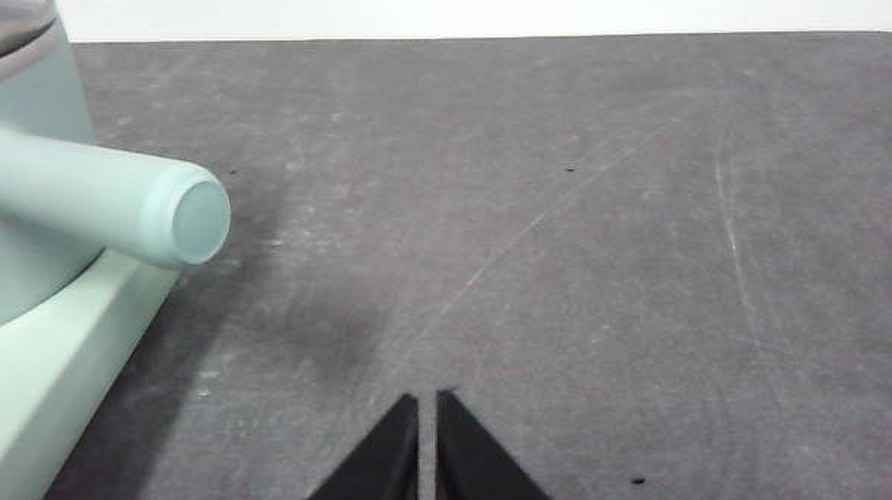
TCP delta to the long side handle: left 95 millimetres, up 18 millimetres and forward 82 millimetres
